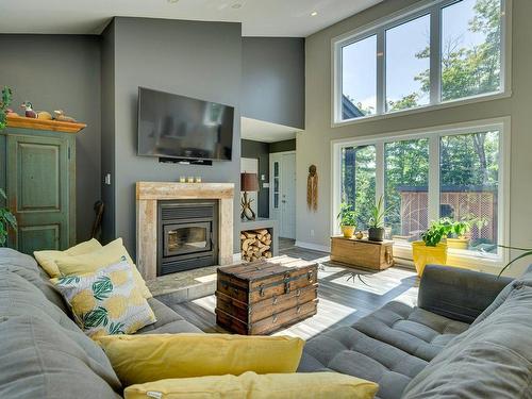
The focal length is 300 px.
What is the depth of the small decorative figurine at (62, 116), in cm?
322.3
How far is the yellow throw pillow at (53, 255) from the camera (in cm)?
171.3
